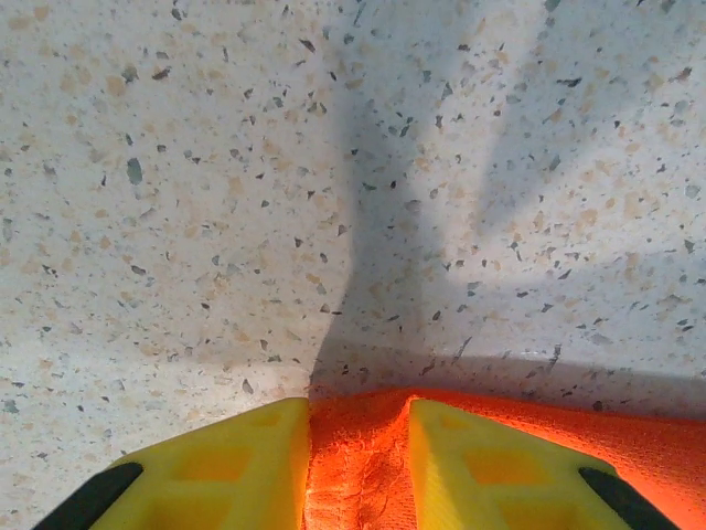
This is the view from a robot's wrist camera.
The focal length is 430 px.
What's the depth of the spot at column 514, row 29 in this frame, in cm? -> 8.8 centimeters
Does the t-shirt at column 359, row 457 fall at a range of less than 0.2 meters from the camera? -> yes
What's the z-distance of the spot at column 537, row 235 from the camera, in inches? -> 3.9 inches
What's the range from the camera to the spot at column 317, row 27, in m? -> 0.087 meters
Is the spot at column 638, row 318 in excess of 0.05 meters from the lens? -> yes
